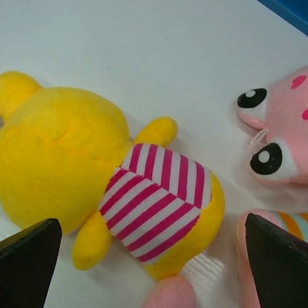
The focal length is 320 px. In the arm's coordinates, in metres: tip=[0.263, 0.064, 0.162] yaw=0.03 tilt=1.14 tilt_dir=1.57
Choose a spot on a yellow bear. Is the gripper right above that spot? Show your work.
Yellow bear: pixel (65, 164)
Going straight down, the gripper lands at: (148, 238)
Gap right in the picture ≈ -0.057 m
Gap up in the picture ≈ 0.047 m
Picture right, in the arm's axes = (cos(yaw), sin(yaw)) = (cos(0.03), sin(0.03)) = (1.000, 0.030)
Picture up, in the arm's axes = (-sin(yaw), cos(yaw)) = (-0.030, 1.000)
Move = gap right × picture right + gap up × picture up = -0.057 × (1.000, 0.030) + 0.047 × (-0.030, 1.000) = (-0.058, 0.045) m
New position = tip + move = (0.263, 0.064) + (-0.058, 0.045) = (0.205, 0.109) m
Length of the move = √((-0.058)² + 0.045²) = 0.073 m
Lined up (within 0.02 m)? 0.073 ≥ 0.02, so no
